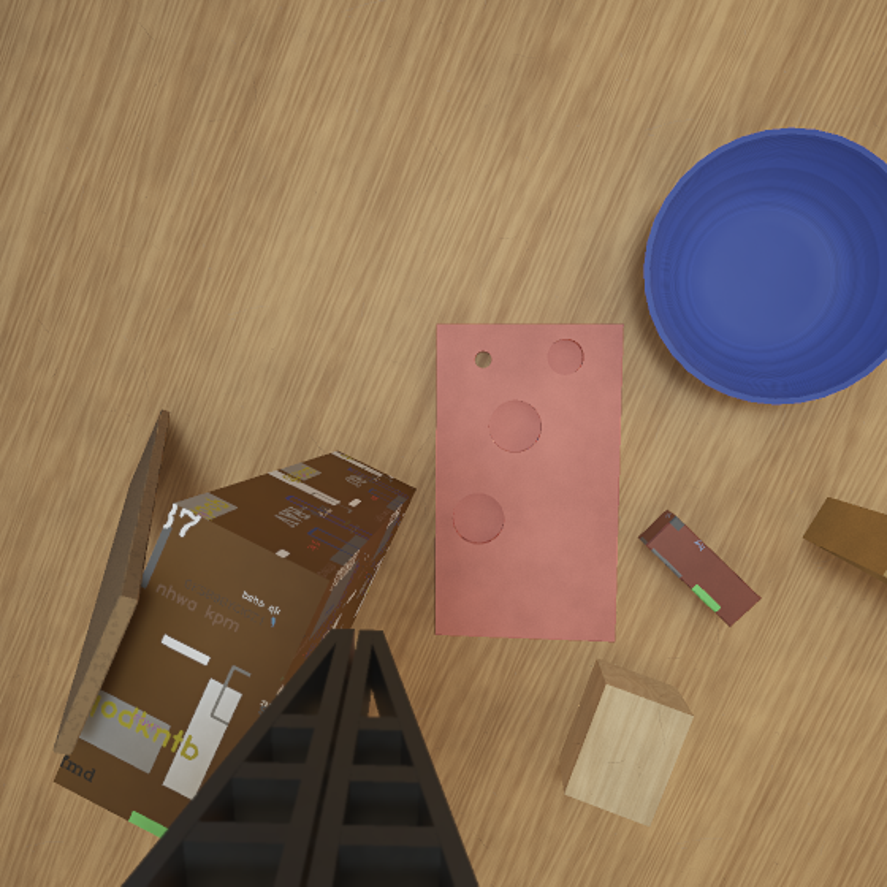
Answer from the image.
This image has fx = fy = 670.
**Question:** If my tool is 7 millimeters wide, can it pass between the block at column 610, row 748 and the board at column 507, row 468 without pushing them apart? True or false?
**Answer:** true

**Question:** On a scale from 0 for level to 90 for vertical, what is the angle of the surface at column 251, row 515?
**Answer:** approximately 90°

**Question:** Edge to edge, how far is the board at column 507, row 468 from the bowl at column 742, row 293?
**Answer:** approximately 21 millimeters

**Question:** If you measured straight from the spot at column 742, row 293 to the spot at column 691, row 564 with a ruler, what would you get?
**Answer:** approximately 152 millimeters

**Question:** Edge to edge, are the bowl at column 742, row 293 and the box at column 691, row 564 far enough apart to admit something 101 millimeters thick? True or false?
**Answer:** false

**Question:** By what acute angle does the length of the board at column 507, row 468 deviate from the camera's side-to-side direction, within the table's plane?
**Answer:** approximately 90°

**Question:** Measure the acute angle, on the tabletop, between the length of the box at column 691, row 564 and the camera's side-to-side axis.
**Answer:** approximately 44°

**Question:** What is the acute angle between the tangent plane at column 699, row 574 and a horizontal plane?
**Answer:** approximately 0°

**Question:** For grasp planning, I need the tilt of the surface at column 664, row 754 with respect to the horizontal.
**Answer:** approximately 0°

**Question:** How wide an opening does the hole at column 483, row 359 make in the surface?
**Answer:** approximately 10 millimeters

